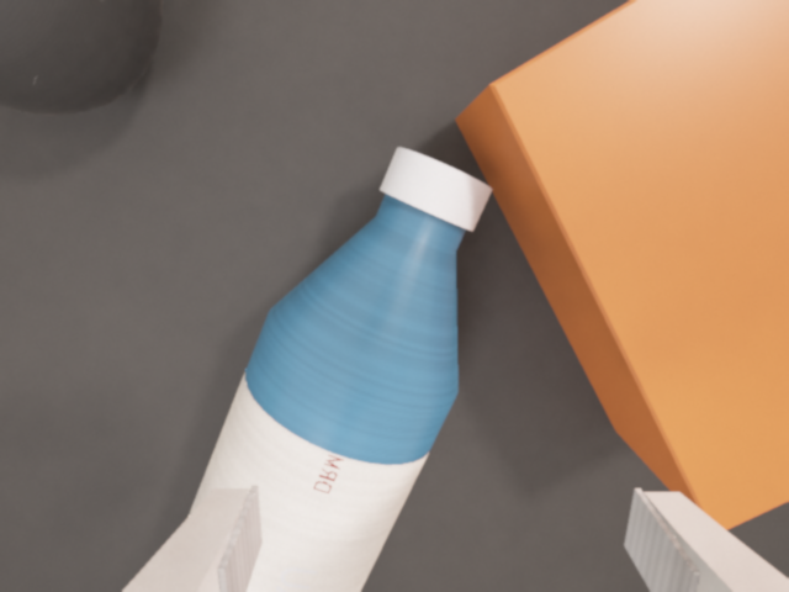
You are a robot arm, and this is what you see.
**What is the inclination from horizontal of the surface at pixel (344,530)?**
24 deg

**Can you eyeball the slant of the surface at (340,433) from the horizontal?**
2 deg

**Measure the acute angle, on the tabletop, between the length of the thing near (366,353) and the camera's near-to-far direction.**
26 deg

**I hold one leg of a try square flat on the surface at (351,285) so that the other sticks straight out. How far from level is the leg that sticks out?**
49 deg

